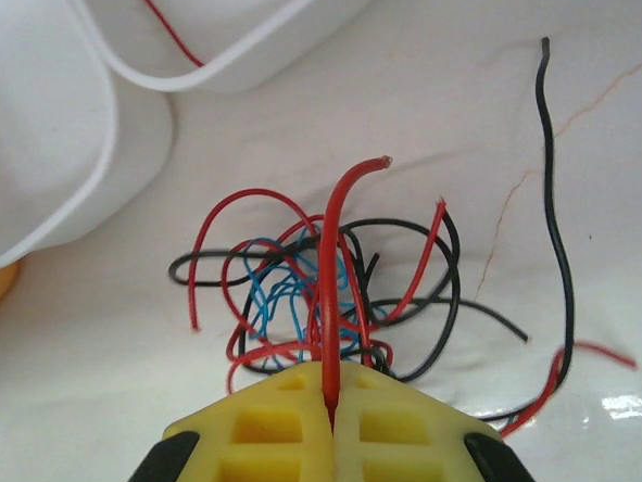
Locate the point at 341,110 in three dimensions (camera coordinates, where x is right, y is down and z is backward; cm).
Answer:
(1.2, -7.3, -23.7)

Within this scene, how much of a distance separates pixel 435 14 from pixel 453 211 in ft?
0.335

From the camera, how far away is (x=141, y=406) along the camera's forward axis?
30.4 centimetres

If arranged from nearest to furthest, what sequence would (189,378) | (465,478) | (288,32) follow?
(465,478)
(288,32)
(189,378)

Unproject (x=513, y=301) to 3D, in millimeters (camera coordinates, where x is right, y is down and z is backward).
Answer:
(100, 31, -220)

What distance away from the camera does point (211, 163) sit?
266mm

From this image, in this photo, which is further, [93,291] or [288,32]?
[93,291]

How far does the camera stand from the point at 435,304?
0.232 meters

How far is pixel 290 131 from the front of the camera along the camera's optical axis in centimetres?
24.8

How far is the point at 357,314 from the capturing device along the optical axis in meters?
0.217

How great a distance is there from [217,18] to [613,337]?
27.6 centimetres

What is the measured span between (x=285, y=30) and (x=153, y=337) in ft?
0.709

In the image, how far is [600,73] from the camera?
0.645 feet

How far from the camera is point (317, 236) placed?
239 mm

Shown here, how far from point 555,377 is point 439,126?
0.143 metres

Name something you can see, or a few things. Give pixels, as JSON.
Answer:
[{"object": "black wire", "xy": [551, 212]}, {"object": "red wire", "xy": [330, 244]}]

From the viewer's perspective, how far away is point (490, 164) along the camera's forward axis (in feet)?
0.709

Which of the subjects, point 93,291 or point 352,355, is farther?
point 93,291
